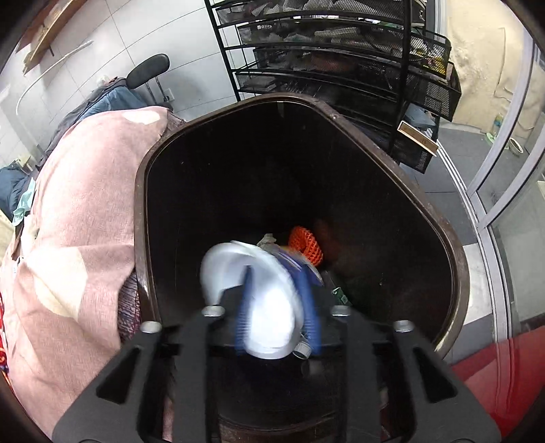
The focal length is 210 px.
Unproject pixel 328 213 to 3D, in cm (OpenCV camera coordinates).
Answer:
(7.2, -1.0, 28.5)

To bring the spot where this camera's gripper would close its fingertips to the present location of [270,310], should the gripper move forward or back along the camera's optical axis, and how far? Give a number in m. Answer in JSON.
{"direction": "back", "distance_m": 0.027}

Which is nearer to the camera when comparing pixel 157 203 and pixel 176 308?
pixel 176 308

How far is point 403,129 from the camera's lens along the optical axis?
305 millimetres

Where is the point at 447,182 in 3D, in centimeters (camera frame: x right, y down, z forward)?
(89.8, -20.1, 81.6)

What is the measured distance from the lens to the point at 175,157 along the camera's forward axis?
0.708ft

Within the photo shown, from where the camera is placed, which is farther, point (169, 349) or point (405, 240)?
point (405, 240)

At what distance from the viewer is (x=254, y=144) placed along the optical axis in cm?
26.3

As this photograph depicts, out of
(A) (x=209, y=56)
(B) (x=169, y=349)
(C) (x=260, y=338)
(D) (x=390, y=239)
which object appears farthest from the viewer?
(A) (x=209, y=56)

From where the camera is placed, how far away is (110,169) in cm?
16.0

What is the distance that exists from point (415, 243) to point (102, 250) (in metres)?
0.23

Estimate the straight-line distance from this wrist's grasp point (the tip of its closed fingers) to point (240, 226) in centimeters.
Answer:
26.4

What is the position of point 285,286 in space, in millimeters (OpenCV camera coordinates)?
(5, 35, 106)

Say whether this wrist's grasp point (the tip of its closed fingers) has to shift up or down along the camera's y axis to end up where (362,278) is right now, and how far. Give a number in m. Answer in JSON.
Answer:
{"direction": "down", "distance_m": 0.039}

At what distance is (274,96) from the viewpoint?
220 mm

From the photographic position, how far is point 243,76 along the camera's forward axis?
513mm

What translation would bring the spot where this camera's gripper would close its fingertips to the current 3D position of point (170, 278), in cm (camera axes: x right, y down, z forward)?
(-8.5, 1.0, 1.8)

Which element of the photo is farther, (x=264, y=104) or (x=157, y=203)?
(x=264, y=104)

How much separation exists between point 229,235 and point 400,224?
0.968 ft

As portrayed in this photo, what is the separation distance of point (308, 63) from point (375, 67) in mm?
163

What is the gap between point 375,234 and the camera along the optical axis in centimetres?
19.1

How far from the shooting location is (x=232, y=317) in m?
0.08

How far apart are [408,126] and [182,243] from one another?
40.1 centimetres

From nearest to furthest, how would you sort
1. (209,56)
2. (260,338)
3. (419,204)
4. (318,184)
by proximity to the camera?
1. (260,338)
2. (419,204)
3. (318,184)
4. (209,56)

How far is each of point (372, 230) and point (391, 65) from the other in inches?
11.63

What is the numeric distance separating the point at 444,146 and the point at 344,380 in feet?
4.81

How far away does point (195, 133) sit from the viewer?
0.22 metres
